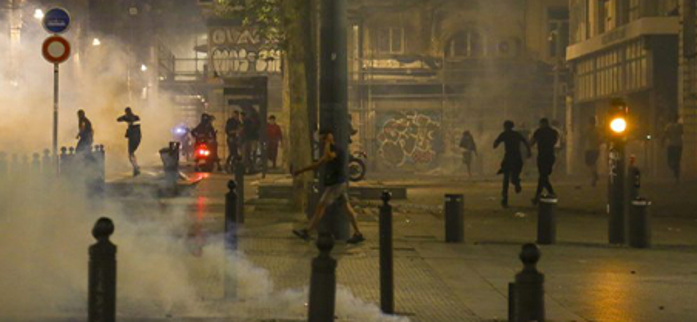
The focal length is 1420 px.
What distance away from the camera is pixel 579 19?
55.5 metres

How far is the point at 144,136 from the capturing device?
75597 millimetres

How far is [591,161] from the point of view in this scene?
34885 millimetres

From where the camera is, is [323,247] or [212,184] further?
[212,184]

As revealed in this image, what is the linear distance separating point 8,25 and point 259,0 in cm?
2241

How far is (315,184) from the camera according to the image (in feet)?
64.2

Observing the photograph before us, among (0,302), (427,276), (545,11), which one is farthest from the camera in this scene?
(545,11)

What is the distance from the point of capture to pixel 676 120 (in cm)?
3634

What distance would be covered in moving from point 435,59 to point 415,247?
40.9 metres

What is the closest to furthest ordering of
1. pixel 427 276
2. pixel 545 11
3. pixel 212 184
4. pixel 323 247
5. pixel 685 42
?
pixel 323 247
pixel 427 276
pixel 212 184
pixel 685 42
pixel 545 11

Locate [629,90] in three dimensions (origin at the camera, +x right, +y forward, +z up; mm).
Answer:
(9302, 46918, 2344)

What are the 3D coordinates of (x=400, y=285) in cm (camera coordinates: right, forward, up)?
(48, 1319, -116)

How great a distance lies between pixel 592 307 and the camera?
12001 mm

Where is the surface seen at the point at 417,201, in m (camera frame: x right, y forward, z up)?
(1.38, 28.60, -0.81)

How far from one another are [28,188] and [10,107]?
37067 mm

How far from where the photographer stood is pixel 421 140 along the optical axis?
5611 centimetres

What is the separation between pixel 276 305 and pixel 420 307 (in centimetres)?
125

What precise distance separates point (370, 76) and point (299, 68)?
31.9 m

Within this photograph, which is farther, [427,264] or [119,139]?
[119,139]

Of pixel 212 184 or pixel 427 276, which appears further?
pixel 212 184

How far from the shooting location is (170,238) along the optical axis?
1655 centimetres

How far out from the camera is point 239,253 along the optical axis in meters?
15.8

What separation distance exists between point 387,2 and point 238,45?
654 centimetres
